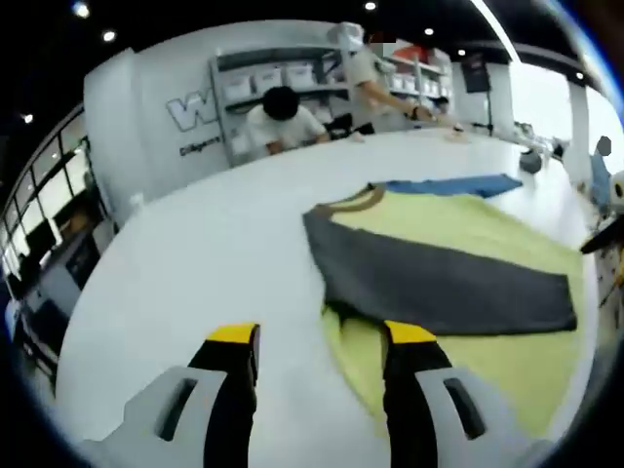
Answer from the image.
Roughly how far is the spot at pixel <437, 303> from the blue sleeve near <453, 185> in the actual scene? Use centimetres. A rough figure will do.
~32 centimetres
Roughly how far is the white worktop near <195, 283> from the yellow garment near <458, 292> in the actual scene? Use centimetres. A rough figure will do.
~31 centimetres
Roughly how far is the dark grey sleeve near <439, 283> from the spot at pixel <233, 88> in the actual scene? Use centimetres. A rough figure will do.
~220 centimetres
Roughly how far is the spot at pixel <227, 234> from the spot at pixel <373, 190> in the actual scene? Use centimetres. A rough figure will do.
~28 centimetres
